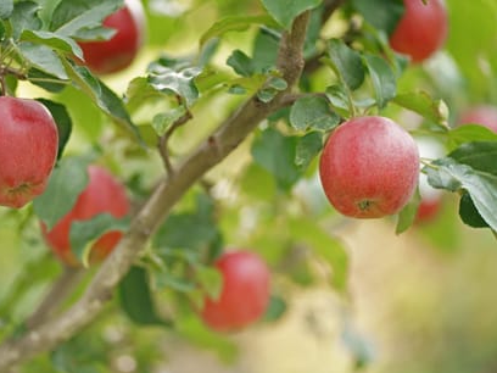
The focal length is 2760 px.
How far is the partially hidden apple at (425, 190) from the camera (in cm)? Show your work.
Edge pixels: (430, 138), (429, 221)
True size ≈ 9.5 cm
Apparent size = √((430 - 429)² + (221 - 138)²) = 83 px
Depth = focal length · true size / apparent size = 2760 · 9.5 / 83 = 315.9 cm
